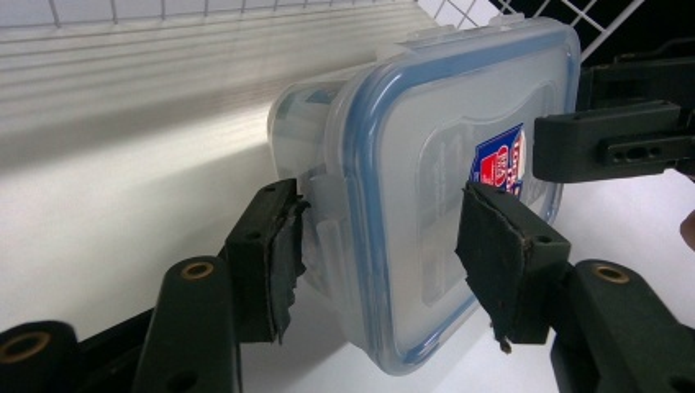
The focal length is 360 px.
distance from the spot at (231, 49) to the spot at (228, 216)? (Unit: cm)
Answer:
11.5 centimetres
Camera distance of the spot at (228, 216)? (Unit: cm)
Answer:
15.7 centimetres
Depth reading at the spot at (654, 128)? (Unit: cm)
Answer:
11.8 centimetres
Distance, the spot at (654, 128) to the spot at (187, 197)? (Unit: cm)
Answer:
17.8 centimetres
Depth reading at the spot at (187, 197)? (Unit: cm)
Answer:
15.5 centimetres
Where along the depth axis is the spot at (268, 328), counting from the camera? (Unit: cm)
Answer:
7.4 centimetres
Tell me if the spot at (231, 49) is beyond 9 centimetres from the camera. (yes/no)
Answer:
yes
Guess how far the spot at (228, 89) is from the lens. (Unit: cm)
Answer:
19.6 centimetres
